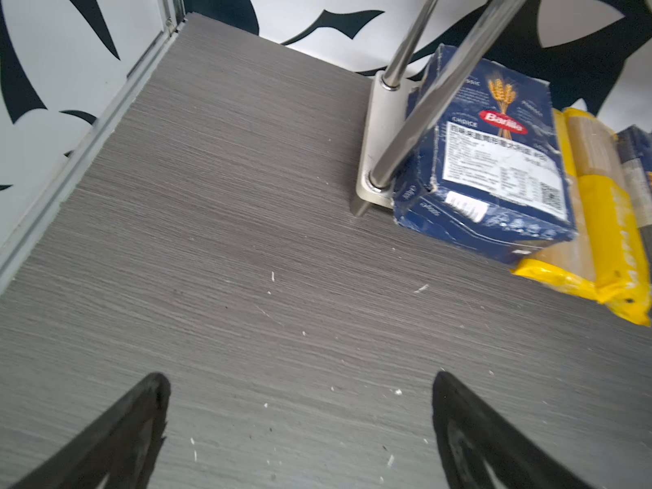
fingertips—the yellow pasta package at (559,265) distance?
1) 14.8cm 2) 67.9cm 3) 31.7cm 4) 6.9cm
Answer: 3
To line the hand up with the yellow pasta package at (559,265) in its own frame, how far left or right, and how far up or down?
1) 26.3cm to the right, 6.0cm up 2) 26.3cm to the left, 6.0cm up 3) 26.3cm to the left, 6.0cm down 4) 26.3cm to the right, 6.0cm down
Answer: 4
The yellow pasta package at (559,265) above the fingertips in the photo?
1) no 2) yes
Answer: 2
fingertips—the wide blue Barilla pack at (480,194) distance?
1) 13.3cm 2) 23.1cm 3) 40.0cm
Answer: 2
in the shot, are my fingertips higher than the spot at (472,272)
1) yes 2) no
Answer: 2
